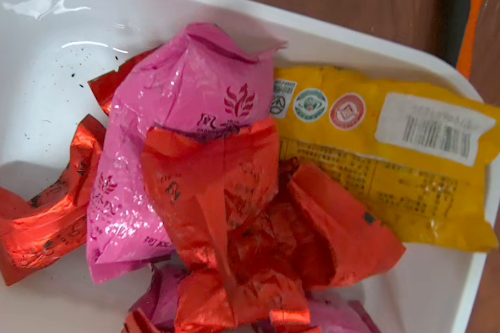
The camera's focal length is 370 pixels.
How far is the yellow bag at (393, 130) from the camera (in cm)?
14.5
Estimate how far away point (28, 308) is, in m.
0.194
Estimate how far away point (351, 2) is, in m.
0.216
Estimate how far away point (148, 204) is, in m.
0.163
